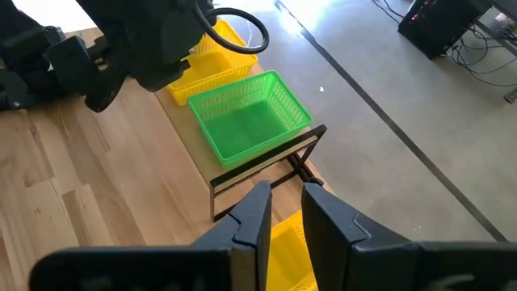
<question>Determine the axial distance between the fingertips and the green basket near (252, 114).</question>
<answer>About 342 mm.</answer>
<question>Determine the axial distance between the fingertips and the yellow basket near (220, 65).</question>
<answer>About 423 mm.</answer>
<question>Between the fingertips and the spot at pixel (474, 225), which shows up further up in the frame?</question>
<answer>In the frame, the fingertips appear further up.</answer>
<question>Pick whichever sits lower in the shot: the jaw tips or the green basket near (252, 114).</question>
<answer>In the shot, the jaw tips appear lower than the green basket near (252, 114).</answer>
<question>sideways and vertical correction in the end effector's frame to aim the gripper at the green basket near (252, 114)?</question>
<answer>It's 30 mm left and 51 mm down.</answer>
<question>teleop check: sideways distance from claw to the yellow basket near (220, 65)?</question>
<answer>94 mm left or so.</answer>
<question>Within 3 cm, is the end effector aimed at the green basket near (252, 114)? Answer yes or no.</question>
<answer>No.</answer>
